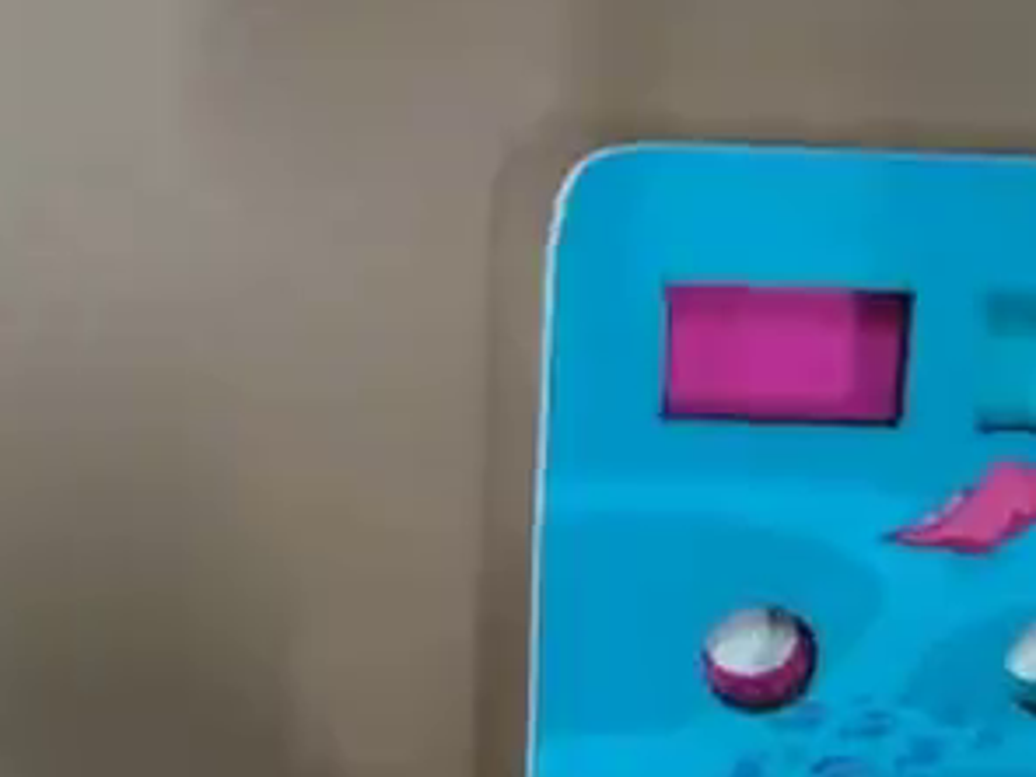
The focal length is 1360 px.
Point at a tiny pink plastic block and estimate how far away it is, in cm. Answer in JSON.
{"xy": [754, 355], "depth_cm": 13.5}
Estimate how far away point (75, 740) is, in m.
0.152
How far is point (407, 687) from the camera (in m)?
0.152
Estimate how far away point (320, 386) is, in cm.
14.4
